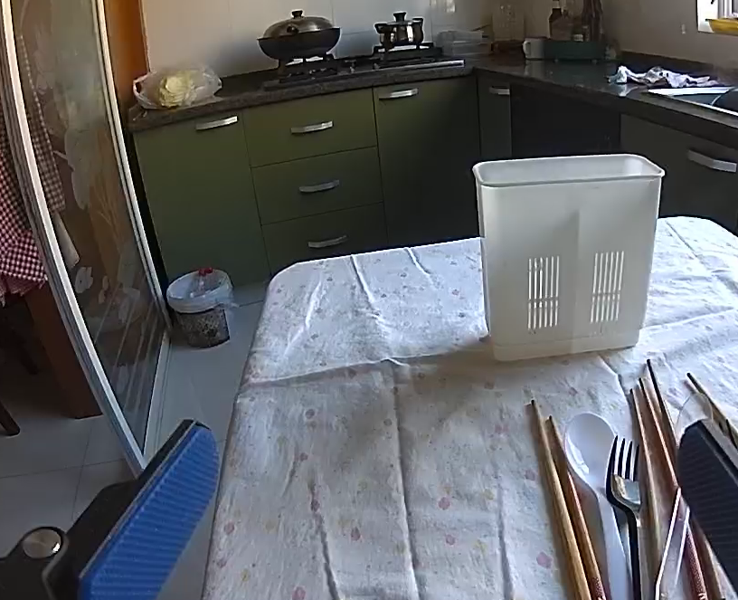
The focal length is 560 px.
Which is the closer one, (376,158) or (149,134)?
(149,134)

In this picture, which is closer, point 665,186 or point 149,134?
point 665,186

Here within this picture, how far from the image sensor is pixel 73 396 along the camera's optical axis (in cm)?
155.0

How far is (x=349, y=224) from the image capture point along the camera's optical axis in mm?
2102

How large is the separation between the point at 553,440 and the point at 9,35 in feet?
3.704

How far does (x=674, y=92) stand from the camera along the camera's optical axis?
3.679 ft

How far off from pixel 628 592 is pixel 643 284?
25.3 cm

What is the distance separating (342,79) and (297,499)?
175.1 cm

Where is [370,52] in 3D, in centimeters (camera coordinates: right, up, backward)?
(-1.7, 109.3, -230.3)

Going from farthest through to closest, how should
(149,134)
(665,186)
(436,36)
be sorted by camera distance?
(436,36) → (149,134) → (665,186)

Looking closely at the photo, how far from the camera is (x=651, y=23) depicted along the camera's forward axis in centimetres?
160.3

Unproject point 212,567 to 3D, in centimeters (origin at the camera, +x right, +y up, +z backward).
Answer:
(-10.1, -16.5, -30.8)

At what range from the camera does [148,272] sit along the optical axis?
6.159 feet

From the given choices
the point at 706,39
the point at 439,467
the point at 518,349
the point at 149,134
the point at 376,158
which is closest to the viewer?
the point at 439,467

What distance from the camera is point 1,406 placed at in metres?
1.518

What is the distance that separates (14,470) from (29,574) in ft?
5.814

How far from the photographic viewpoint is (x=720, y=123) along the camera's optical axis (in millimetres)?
837

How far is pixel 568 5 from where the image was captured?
189.0 cm

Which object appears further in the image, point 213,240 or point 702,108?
point 213,240

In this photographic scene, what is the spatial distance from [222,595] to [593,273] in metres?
0.350

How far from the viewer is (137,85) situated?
5.798 feet

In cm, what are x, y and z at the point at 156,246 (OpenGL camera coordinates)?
(-81.6, 19.3, -201.0)

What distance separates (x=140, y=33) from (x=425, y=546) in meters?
2.328
